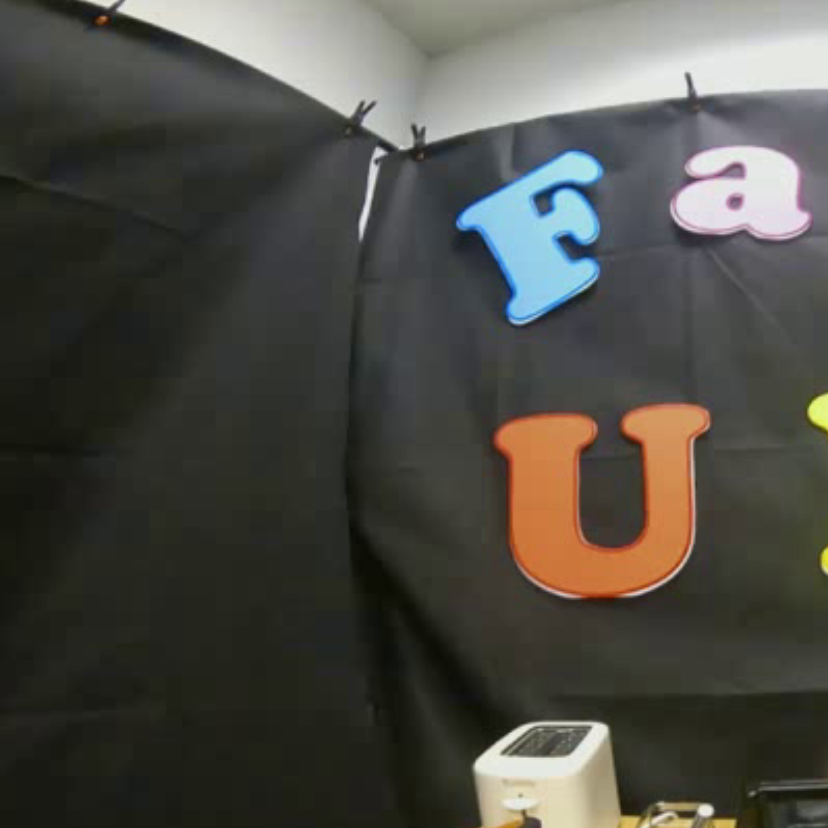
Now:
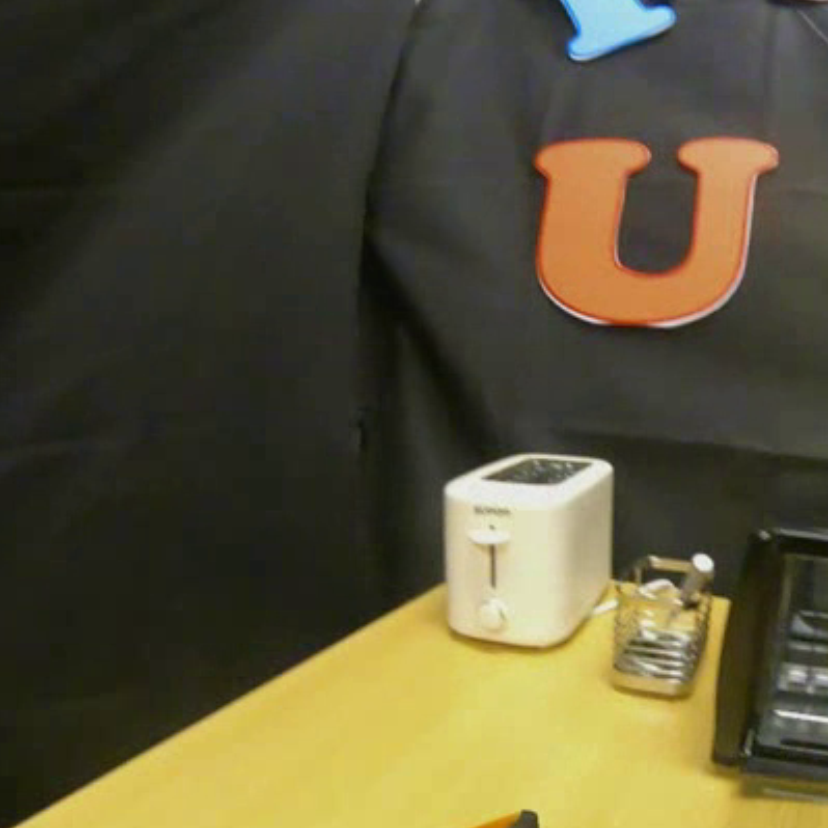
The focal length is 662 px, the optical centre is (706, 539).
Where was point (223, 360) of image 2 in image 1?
[239, 635]
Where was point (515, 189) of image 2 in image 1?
[480, 469]
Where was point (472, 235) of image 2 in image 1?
[447, 518]
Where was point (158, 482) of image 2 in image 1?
[194, 745]
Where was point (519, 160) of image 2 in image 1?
[480, 438]
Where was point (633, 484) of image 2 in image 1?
[628, 735]
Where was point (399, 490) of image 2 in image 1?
[418, 761]
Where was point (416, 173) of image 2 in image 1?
[388, 451]
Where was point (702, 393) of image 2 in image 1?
[673, 643]
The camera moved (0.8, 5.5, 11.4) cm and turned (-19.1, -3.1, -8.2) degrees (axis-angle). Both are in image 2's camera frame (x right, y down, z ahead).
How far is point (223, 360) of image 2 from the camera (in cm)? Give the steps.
Match in image 1: (239, 635)
Lens distortion: too large to triangulate
Depth ≈ 57.7 cm
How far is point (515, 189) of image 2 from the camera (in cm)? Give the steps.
Match in image 1: (480, 469)
Lens distortion: too large to triangulate
Depth ≈ 71.6 cm
